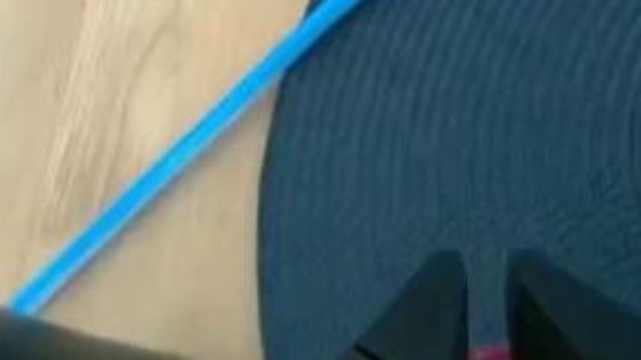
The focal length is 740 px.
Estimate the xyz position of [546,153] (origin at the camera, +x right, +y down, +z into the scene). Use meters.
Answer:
(0.064, -0.007, 0.203)

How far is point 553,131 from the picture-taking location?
205mm

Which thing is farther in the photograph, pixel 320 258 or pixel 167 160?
pixel 167 160

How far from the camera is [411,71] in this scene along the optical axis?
8.92 inches

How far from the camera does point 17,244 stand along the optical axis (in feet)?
0.882

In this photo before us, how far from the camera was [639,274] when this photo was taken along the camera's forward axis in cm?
18.5

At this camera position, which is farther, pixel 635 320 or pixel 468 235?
pixel 468 235

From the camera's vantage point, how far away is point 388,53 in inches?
9.11

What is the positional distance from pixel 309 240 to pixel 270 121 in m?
0.045

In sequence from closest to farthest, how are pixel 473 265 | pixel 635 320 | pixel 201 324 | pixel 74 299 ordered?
pixel 635 320 < pixel 473 265 < pixel 201 324 < pixel 74 299

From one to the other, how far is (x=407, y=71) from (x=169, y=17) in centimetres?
9.8

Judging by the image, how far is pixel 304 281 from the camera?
0.219 meters

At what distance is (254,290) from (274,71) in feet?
0.230

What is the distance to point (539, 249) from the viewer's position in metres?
0.197

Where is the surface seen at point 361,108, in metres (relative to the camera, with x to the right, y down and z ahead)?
(0.013, -0.022, 0.229)

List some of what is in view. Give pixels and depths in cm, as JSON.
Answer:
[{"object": "straw", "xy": [245, 92], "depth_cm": 24.5}]

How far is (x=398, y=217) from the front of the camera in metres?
0.214

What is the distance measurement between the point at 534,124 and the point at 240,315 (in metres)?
0.104
